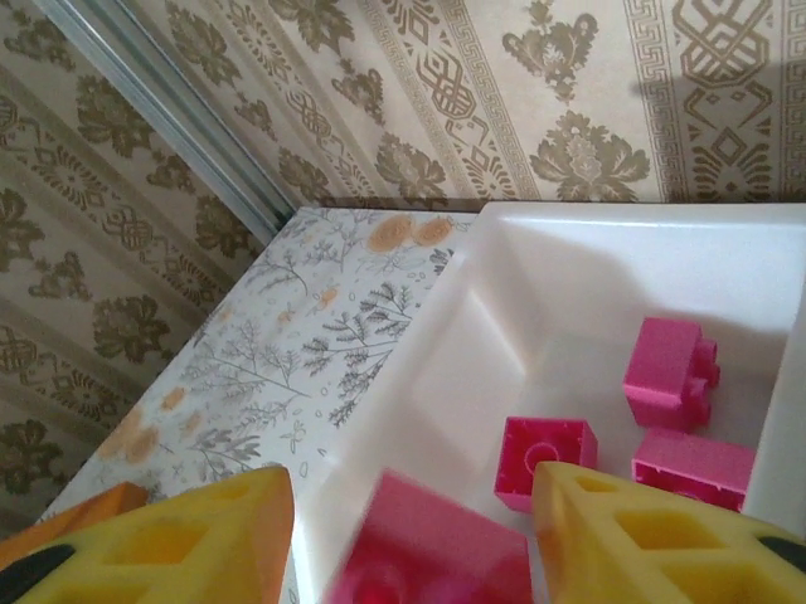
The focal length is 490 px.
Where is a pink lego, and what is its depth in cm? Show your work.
Location: (673, 371)
Endpoints: (627, 368), (717, 380)
Size in the image = √((717 - 627)² + (380 - 368)²) = 91 px
Actual size ≈ 3.3 cm
Depth = focal length · actual size / size in the image = 490 · 3.3 / 91 = 17.8 cm
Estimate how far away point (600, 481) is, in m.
0.081
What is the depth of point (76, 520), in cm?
31.1
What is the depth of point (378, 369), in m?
0.290
